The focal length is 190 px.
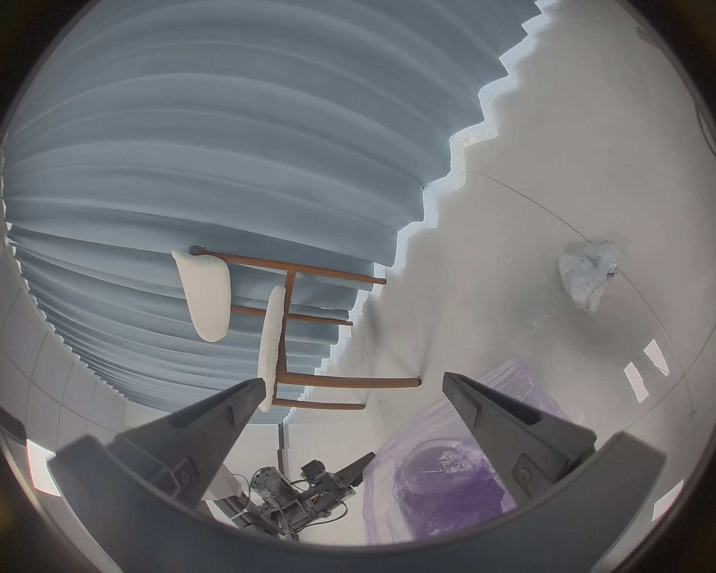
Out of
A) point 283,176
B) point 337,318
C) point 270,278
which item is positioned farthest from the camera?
point 337,318

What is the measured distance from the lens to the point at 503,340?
346 mm

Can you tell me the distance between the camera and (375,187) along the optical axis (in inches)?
20.61

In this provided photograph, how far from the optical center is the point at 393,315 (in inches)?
28.57

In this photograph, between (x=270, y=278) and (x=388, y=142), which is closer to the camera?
(x=388, y=142)

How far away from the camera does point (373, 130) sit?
0.407 m

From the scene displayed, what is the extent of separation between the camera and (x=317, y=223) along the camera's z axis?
0.604m

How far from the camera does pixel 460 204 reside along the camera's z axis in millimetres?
507

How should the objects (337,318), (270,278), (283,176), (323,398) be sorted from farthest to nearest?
(323,398) > (337,318) > (270,278) > (283,176)

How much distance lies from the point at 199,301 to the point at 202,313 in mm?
57

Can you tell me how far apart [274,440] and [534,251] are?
3845 millimetres

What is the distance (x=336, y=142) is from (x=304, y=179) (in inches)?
5.74

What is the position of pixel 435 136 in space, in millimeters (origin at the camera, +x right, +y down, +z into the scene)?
(235, -448, 467)

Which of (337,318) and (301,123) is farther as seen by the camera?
(337,318)

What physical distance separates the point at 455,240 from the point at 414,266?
18.6 centimetres

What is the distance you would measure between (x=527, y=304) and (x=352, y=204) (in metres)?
0.539

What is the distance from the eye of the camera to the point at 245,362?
1.109 m

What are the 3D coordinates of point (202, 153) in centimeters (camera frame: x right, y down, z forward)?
(-38.6, -33.1, 33.9)

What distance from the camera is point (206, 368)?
1.110 m

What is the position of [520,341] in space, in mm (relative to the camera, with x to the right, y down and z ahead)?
(331, 111, 313)

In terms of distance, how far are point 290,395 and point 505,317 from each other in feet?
6.441

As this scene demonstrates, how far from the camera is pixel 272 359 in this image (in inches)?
15.32

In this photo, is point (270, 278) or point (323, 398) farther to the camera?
point (323, 398)
